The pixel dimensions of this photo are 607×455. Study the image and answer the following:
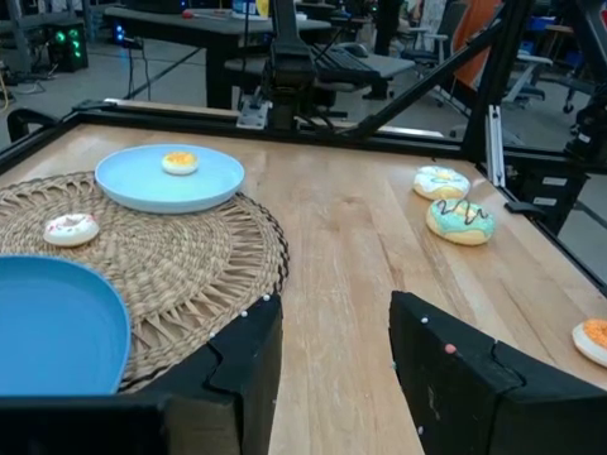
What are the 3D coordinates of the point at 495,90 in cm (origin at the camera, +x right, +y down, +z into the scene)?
(32.9, -23.6, 71.0)

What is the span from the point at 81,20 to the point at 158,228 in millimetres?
4414

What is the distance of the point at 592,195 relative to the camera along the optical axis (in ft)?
9.346

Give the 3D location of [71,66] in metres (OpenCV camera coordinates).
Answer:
(-2.234, -1.551, 3.869)

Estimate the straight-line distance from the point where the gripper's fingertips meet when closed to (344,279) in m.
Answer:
0.306

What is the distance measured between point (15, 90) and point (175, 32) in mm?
3121

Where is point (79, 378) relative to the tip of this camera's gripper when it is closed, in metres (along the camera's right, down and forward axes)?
(-0.153, 0.077, 0.148)

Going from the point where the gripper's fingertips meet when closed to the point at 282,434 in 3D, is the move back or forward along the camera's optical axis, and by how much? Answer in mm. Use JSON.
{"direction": "forward", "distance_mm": 152}

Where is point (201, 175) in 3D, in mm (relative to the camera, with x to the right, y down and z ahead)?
(-139, -71, 554)

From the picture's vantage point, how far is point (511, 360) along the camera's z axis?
0.068 meters

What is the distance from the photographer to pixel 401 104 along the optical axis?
2.373 feet

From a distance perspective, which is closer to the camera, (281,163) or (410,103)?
(281,163)

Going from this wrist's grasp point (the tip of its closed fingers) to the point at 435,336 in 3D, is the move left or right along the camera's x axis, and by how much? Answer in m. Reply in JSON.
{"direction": "right", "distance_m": 0.018}

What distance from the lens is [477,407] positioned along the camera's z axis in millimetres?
65

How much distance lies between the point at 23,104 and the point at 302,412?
3.614 meters

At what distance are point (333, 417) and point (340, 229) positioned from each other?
0.840ft

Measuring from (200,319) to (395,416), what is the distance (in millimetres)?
166

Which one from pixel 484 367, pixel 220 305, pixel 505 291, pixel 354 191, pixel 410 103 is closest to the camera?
pixel 484 367

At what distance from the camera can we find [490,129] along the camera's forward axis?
28.30 inches

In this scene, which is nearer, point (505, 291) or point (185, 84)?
point (505, 291)

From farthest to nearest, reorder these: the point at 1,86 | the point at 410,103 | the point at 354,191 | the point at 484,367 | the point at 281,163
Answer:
1. the point at 1,86
2. the point at 410,103
3. the point at 281,163
4. the point at 354,191
5. the point at 484,367

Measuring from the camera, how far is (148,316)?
32.9cm

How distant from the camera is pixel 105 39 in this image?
5.176 m

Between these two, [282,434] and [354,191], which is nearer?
[282,434]

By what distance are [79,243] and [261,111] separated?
49.0 cm

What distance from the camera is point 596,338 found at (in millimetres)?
349

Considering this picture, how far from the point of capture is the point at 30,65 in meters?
3.538
